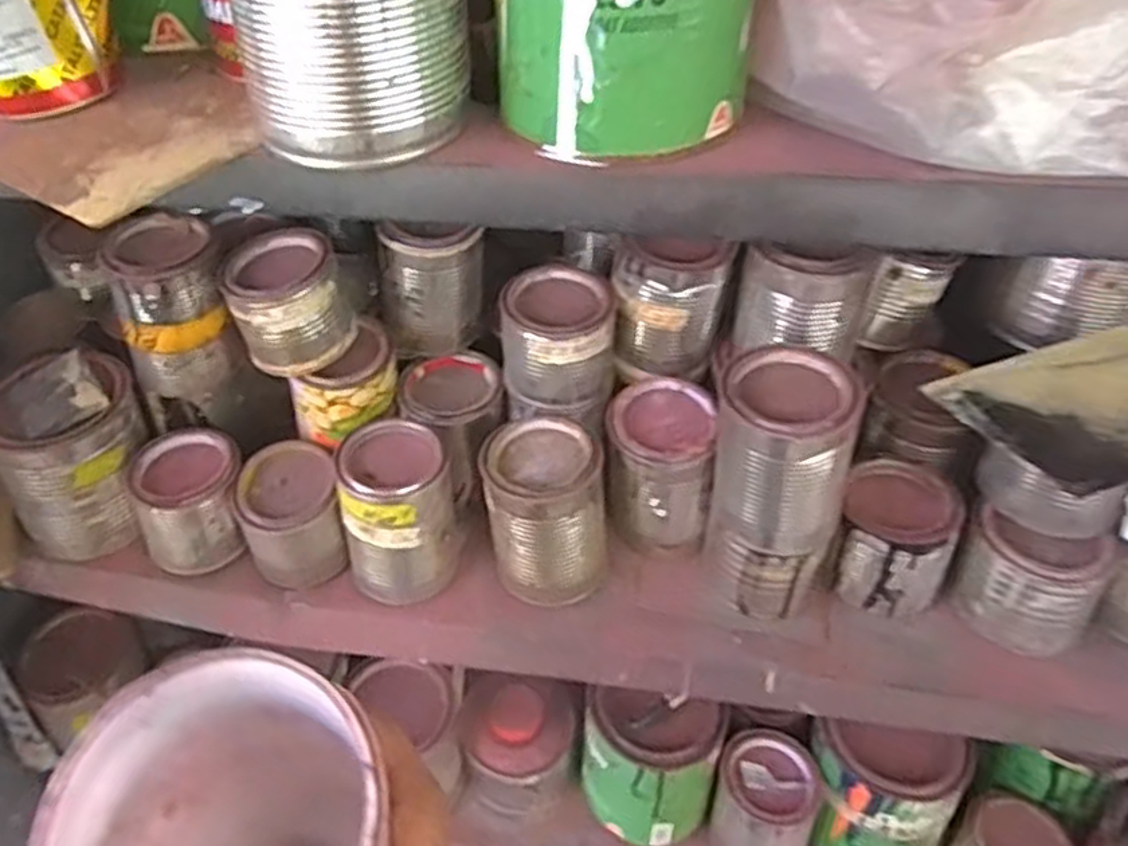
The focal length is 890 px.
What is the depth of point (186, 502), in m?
0.594
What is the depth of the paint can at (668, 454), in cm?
59.2
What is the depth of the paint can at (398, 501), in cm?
59.2
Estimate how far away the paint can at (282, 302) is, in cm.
58.6
